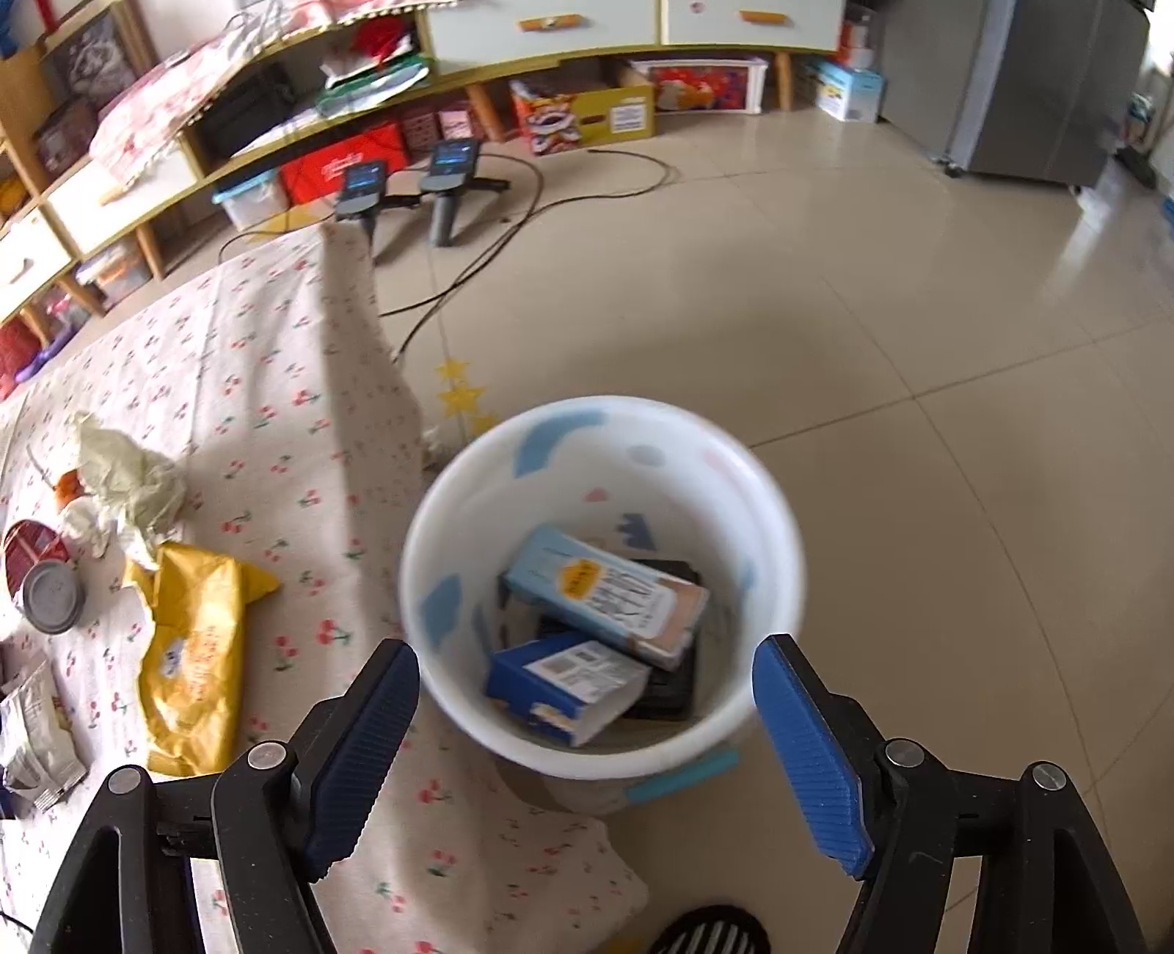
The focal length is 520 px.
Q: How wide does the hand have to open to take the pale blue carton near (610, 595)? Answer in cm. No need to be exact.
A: roughly 5 centimetres
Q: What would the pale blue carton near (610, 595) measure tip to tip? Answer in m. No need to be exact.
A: roughly 0.12 metres
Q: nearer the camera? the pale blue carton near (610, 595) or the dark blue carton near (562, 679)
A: the dark blue carton
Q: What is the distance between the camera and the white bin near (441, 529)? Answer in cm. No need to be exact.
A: roughly 26 centimetres
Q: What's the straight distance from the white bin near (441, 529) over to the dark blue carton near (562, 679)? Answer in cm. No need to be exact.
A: roughly 10 centimetres
